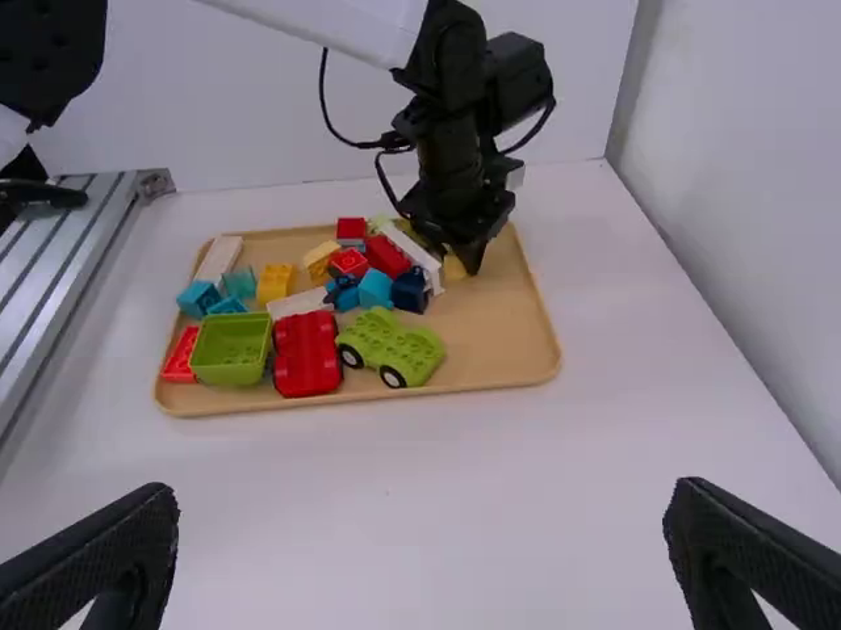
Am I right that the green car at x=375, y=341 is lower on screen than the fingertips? Nope
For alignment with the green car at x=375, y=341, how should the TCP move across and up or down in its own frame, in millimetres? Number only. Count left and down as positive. +46, +156
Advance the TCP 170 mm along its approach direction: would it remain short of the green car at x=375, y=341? Yep
